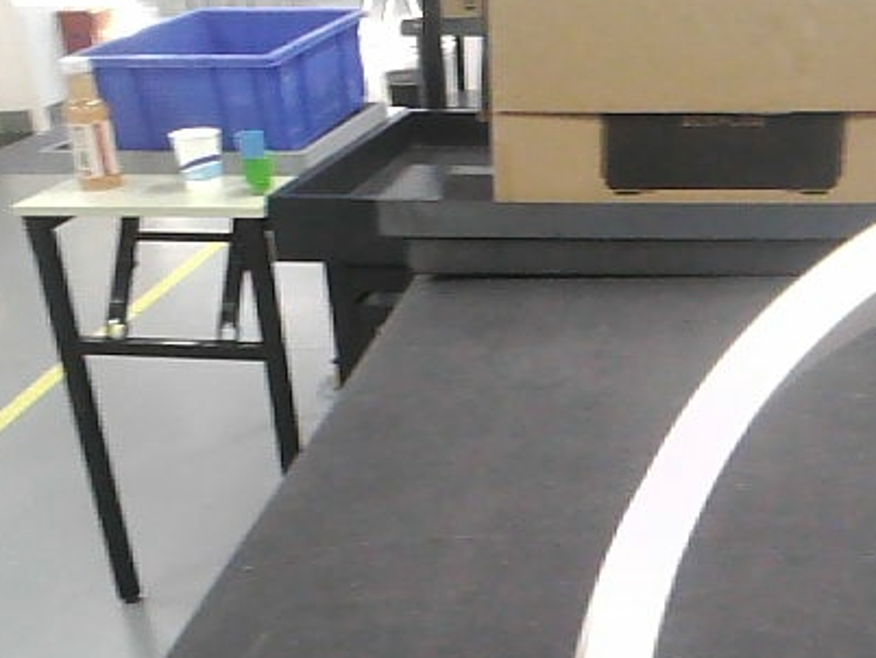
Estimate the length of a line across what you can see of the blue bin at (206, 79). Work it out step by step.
True size ≈ 45.5 cm
Opposite edges: (96, 79), (362, 79)
Size in pixels = 362 - 96 = 266 px
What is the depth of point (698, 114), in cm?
106.4
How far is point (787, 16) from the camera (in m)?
1.02
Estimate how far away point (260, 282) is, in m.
1.65
